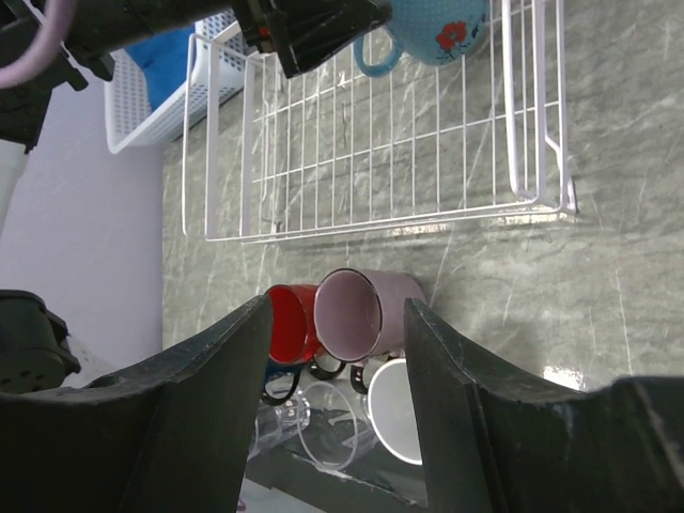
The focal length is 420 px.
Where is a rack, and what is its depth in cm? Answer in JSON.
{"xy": [350, 152], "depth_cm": 52.0}
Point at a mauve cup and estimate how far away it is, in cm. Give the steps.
Position in the image: (359, 304)
Edges: (330, 354), (397, 272)
Span in the image = √((397 − 330)² + (354 − 272)²) = 106 px
Real span ≈ 10.5 cm
Depth = focal length × real span ÷ span in the image = 420 × 10.5 ÷ 106 = 41.6 cm
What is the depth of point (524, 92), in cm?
37.9
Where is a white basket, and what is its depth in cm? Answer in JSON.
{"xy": [124, 122], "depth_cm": 79.8}
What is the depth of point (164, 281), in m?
0.842
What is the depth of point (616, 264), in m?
0.328
